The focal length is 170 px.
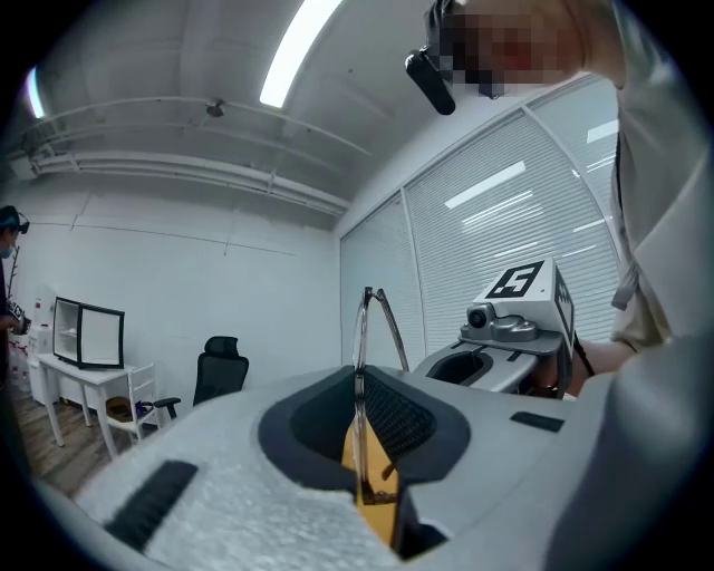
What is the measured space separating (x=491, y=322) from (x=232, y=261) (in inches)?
84.57

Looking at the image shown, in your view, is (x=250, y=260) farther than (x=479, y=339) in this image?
Yes

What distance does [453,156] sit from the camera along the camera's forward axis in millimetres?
931

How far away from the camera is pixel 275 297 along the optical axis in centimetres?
181.2

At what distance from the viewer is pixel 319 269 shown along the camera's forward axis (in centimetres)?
218.1

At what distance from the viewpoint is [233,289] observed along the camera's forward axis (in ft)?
5.19

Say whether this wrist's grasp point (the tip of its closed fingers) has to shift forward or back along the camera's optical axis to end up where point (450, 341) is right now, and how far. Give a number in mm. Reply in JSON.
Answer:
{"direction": "forward", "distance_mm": 781}

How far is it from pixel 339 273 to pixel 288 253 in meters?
0.70

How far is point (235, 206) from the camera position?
5.717 feet

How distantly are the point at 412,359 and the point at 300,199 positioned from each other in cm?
199.0

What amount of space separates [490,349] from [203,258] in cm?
224.5

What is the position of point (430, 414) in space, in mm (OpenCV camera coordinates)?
(31, 54, 56)

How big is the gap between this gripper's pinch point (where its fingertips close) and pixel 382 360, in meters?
1.35

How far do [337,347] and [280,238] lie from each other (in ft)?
5.11

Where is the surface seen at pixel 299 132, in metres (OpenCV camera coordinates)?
(-0.743, -1.996, 1.687)

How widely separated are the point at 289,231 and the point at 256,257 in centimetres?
56.6

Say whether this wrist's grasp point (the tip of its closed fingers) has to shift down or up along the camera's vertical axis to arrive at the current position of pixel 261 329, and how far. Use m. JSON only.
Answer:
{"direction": "down", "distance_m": 0.437}

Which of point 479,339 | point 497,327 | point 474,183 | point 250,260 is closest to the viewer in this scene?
point 497,327

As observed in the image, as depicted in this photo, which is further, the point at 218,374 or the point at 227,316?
the point at 227,316

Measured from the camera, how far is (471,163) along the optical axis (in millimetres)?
828

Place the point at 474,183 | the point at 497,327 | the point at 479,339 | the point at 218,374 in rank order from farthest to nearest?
the point at 218,374 → the point at 474,183 → the point at 479,339 → the point at 497,327

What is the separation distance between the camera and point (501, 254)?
70.9 cm

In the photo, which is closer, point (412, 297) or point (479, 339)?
point (479, 339)

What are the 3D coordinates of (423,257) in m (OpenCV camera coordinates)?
(0.466, -0.191, 1.118)

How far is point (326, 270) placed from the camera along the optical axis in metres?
2.23

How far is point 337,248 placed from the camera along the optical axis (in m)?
2.18

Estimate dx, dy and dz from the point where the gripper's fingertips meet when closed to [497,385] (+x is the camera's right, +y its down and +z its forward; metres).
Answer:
(0.079, 0.009, -0.033)
